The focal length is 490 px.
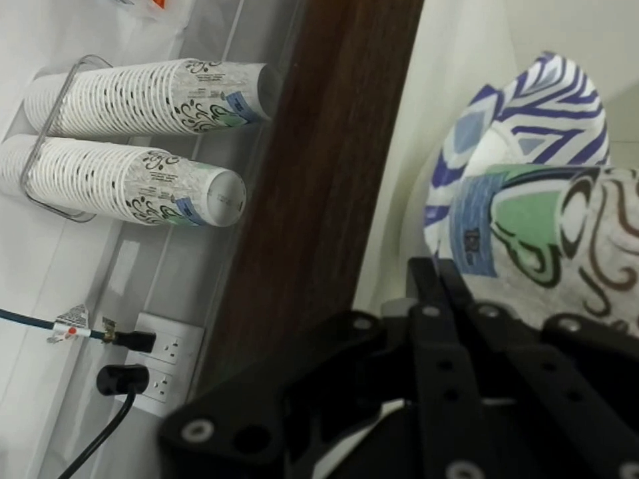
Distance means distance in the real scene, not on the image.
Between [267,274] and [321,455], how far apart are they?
3.49 inches

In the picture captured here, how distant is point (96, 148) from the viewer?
0.58 meters

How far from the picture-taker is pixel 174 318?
638 millimetres

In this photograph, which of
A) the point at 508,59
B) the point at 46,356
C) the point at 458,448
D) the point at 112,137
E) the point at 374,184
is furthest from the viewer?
the point at 46,356

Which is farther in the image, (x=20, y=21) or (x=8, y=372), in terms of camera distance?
(x=8, y=372)

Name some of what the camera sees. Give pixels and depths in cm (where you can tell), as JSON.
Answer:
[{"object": "plate", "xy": [554, 120]}, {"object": "cabinet floor", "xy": [423, 86], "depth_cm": 20.0}]

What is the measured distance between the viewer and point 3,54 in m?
0.67

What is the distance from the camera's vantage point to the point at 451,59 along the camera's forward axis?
0.23 meters

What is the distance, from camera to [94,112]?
63.2 cm

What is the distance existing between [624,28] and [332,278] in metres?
0.26

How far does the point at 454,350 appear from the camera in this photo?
0.10 meters

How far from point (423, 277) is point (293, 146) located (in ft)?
0.27

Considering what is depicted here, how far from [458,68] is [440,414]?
7.86 inches

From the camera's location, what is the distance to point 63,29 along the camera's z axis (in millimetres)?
736

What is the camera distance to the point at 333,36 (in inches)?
8.00

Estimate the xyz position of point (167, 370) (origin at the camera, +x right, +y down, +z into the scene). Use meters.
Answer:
(-0.189, 0.163, 0.616)

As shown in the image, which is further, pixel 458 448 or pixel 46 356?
pixel 46 356

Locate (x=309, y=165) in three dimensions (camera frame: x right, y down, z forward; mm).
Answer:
(-4, -29, 192)
